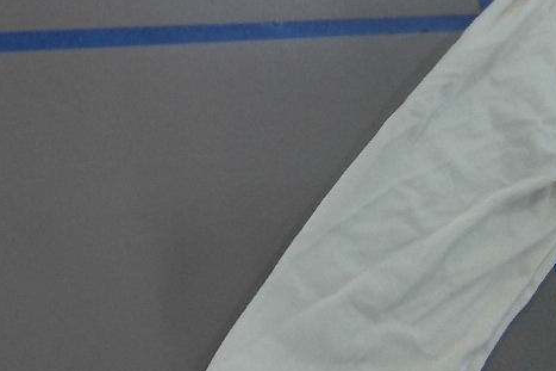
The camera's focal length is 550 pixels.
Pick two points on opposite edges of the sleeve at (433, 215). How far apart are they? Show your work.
Physical size ≈ 11.6 cm
Endpoints: (354, 162), (536, 286)
Size in the image = √((536 − 354)² + (286 − 162)²) = 220 px
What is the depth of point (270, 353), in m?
0.241
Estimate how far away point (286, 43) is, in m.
0.282
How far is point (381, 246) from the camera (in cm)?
26.6
